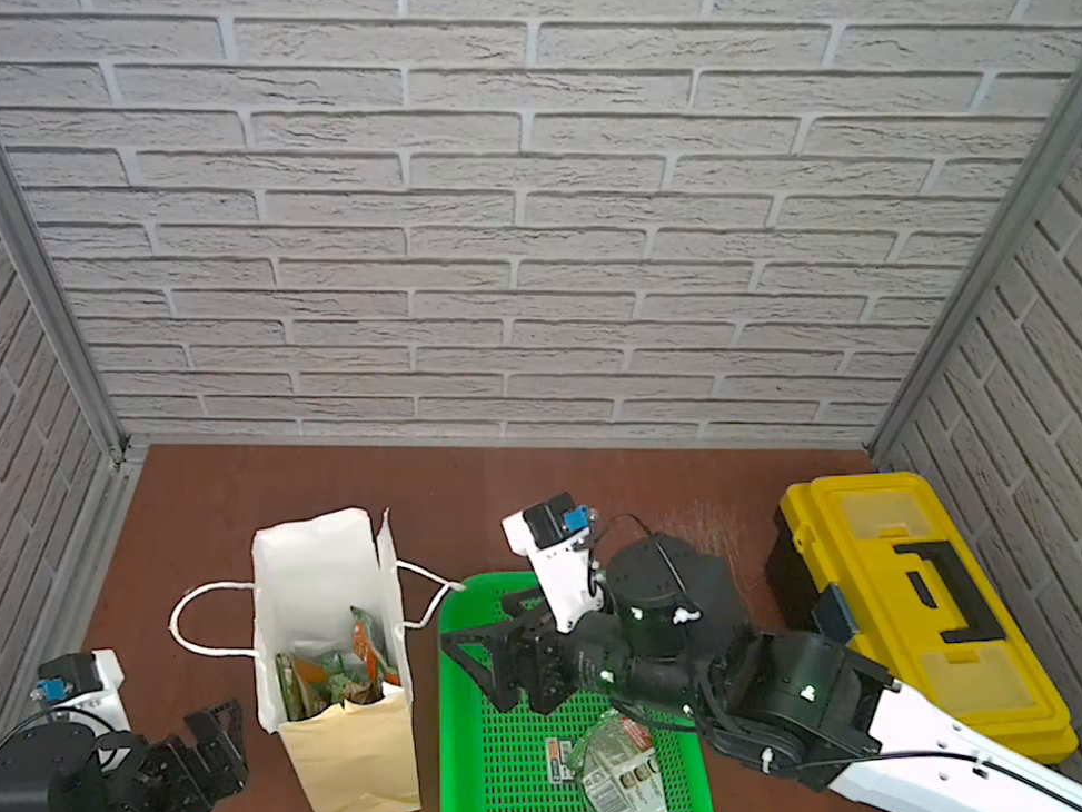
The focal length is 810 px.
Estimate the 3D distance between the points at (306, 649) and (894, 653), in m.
0.635
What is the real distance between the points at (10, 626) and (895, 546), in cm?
105.3
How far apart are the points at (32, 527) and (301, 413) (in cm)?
40.2
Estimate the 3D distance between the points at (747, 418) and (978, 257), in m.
0.353
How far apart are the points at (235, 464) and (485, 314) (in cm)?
43.4
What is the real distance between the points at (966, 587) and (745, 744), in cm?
55.4
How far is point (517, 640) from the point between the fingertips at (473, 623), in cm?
9.3
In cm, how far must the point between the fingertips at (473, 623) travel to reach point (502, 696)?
9.4
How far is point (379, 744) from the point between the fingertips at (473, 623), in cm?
14.7
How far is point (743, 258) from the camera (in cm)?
102.8
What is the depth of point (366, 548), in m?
0.830
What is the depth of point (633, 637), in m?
0.493
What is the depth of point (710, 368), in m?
1.161
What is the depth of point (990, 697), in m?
0.782
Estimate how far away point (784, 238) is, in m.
1.006
